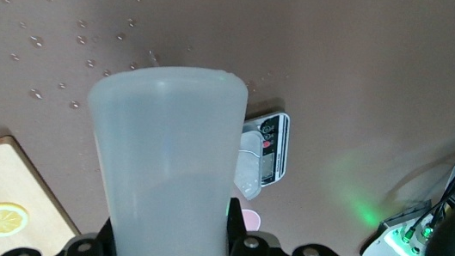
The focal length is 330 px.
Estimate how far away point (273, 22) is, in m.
0.42
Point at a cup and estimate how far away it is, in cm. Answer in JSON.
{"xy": [169, 121], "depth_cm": 12.4}
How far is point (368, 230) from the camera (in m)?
0.84
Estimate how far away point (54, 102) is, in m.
0.38
